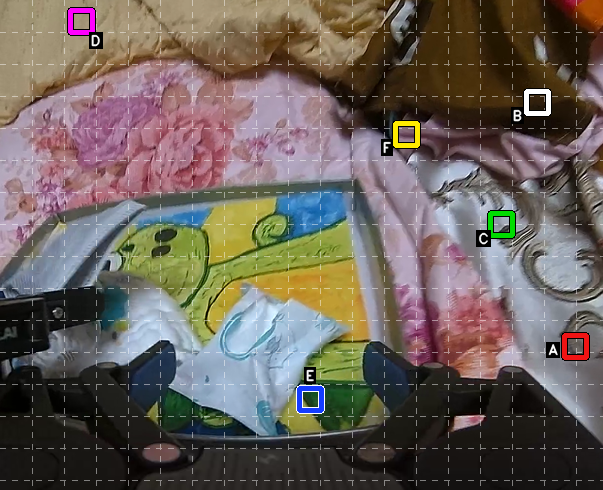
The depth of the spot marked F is 36.1cm.
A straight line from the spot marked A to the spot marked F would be 26.3cm long.
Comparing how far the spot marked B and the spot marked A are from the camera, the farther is the spot marked B.
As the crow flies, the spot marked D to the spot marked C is 68.9cm.
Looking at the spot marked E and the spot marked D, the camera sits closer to the spot marked E.
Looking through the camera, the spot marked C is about 28.2cm away.
